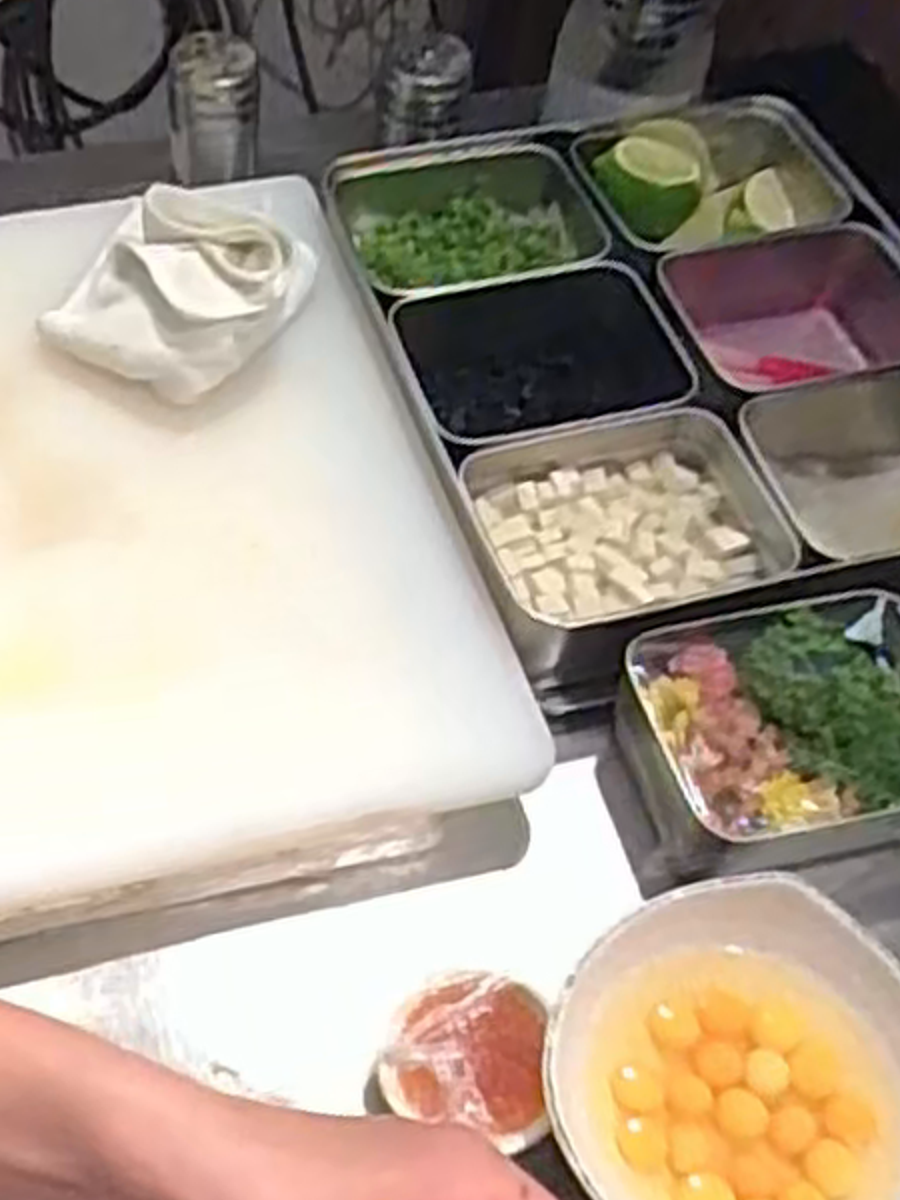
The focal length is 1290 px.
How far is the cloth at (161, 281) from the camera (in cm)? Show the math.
Edge pixels: (252, 210), (117, 378)
True span ~ 10.7 cm
Apparent span = sqrt((252 - 117)**2 + (378 - 210)**2) = 216 px
Depth = focal length * true span / apparent span = 1290 * 10.7 / 216 = 63.9 cm
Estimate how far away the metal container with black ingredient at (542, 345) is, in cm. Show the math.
Edge pixels: (415, 382), (668, 328)
True span ~ 13.5 cm
Apparent span = sqrt((668 - 415)**2 + (382 - 328)**2) = 259 px
Depth = focal length * true span / apparent span = 1290 * 13.5 / 259 = 67.2 cm
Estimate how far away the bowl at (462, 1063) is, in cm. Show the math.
Edge pixels: (504, 976), (504, 1154)
True span ~ 6.7 cm
Apparent span = 1154 - 976 = 178 px
Depth = focal length * true span / apparent span = 1290 * 6.7 / 178 = 48.6 cm
